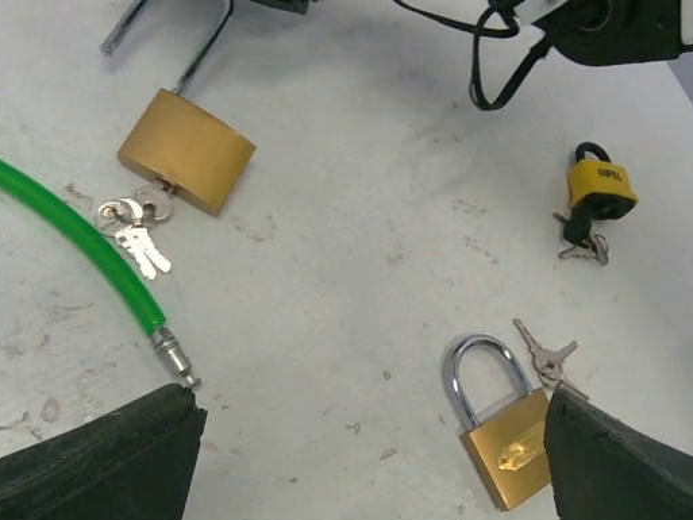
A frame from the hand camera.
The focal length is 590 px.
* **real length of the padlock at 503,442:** 10.0 centimetres
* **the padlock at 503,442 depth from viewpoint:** 34.5 centimetres
